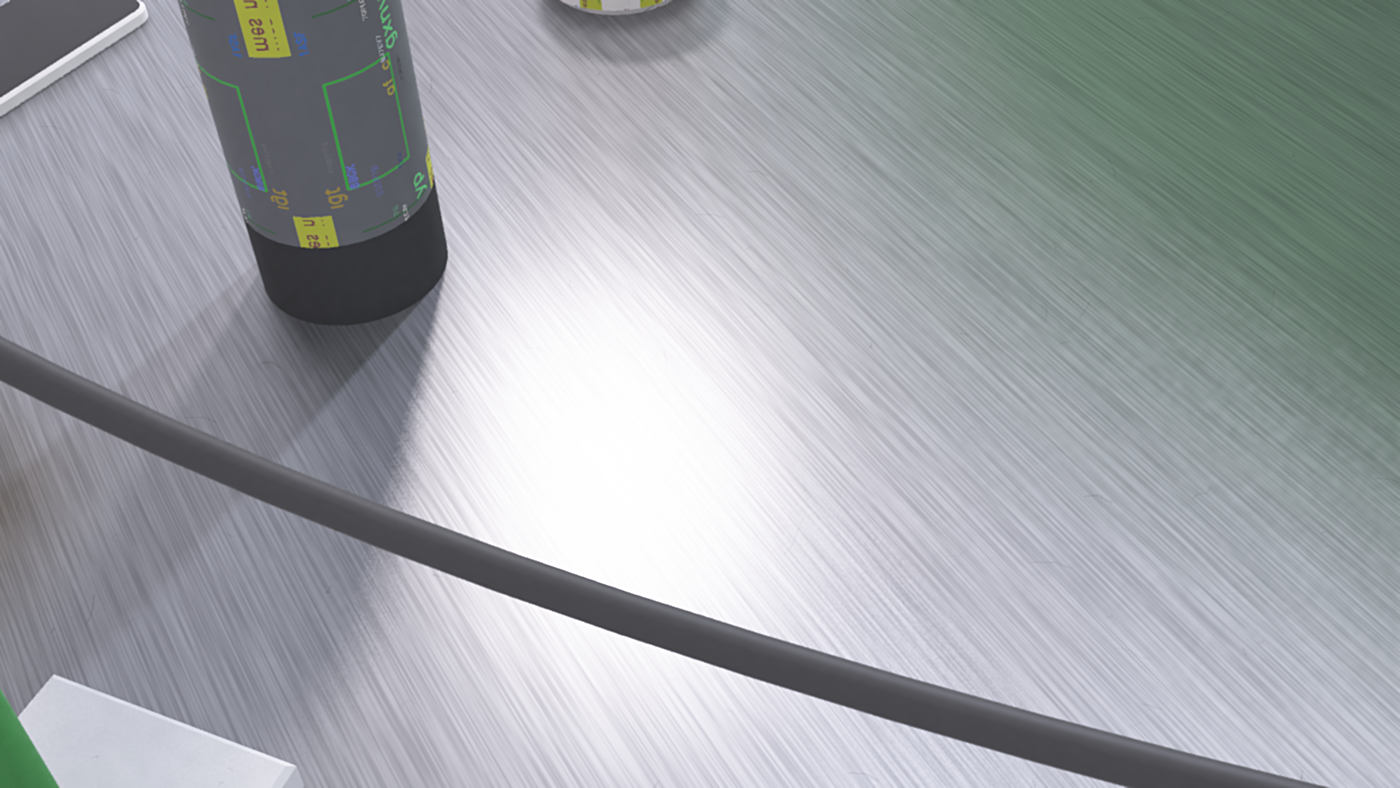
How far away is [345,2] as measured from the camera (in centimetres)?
53.7

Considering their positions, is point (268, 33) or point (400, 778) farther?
point (268, 33)

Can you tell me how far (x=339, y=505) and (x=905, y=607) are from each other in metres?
0.303

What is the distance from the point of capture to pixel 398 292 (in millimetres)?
625

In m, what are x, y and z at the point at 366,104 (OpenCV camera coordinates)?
(-0.119, -0.103, 0.565)

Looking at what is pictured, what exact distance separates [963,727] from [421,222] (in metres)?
0.439

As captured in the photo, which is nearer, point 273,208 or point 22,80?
point 273,208

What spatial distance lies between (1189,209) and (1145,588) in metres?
0.206

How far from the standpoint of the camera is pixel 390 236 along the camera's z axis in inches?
23.89

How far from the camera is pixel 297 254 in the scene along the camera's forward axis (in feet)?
1.978

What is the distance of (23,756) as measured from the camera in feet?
1.320

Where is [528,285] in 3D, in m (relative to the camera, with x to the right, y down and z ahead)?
(-0.069, -0.044, 0.640)

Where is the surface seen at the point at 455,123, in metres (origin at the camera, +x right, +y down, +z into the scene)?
(-0.111, -0.123, 0.722)

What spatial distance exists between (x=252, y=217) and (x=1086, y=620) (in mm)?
338

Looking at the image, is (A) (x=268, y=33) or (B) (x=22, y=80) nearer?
(A) (x=268, y=33)

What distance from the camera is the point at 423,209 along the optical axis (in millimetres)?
617

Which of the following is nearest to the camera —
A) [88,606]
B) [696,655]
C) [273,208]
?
[696,655]

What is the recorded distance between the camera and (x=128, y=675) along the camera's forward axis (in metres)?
0.511

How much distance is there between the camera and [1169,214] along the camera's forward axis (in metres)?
0.659

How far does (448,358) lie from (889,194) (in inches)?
7.93

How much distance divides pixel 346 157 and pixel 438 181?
0.119 meters

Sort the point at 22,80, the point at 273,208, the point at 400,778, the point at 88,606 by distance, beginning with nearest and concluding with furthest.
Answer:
the point at 400,778, the point at 88,606, the point at 273,208, the point at 22,80

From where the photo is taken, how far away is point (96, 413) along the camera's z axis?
0.840 ft
